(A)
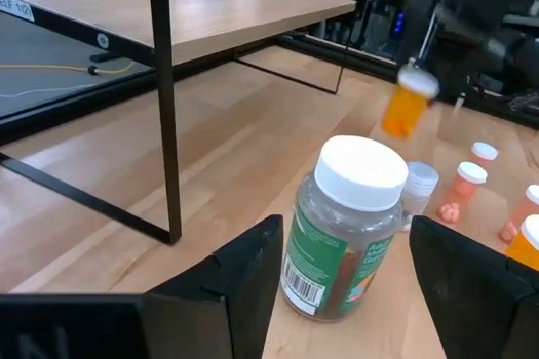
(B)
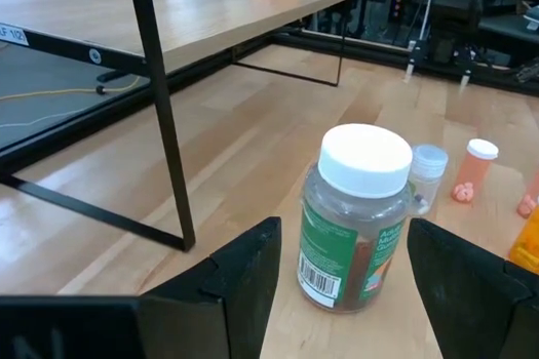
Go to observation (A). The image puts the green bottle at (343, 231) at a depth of 179 millimetres.
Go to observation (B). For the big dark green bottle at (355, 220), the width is 60 millimetres.
